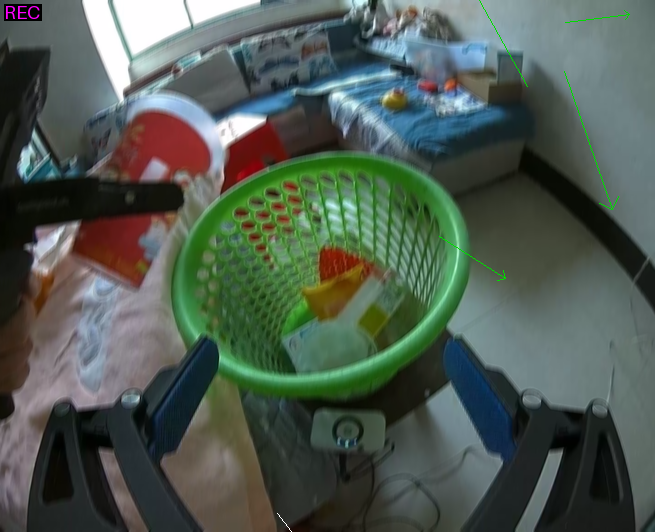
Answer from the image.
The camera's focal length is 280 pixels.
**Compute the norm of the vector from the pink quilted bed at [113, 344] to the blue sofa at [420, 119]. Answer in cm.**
108.9 cm

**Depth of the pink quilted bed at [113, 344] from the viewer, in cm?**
17.0 cm

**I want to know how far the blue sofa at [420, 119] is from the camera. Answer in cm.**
91.1 cm

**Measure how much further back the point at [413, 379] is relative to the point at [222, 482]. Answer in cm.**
23.5 cm

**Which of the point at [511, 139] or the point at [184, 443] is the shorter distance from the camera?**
the point at [184, 443]

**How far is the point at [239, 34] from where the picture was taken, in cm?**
178.2 cm

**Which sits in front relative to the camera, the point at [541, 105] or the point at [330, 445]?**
the point at [330, 445]

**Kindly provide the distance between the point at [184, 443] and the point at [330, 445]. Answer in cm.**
24.2 cm

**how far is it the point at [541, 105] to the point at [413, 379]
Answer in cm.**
129.1 cm

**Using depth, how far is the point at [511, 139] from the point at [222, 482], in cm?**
130.9 cm

